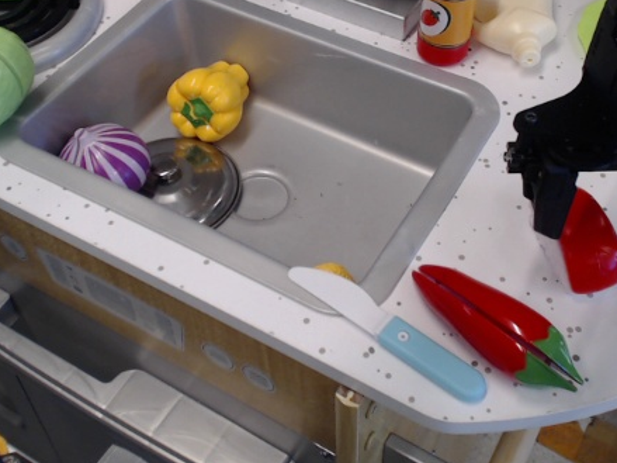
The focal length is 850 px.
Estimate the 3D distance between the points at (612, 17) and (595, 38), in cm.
1.9
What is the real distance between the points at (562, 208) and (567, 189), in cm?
1.4
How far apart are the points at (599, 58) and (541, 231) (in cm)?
8.0
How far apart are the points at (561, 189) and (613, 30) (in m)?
0.068
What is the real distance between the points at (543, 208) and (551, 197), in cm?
0.8
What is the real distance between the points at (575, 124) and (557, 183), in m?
0.026
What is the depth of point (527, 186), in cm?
38.8
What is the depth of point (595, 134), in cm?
34.0
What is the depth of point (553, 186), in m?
0.351
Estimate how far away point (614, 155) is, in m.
0.357
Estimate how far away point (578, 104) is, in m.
0.350
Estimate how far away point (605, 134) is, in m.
0.340
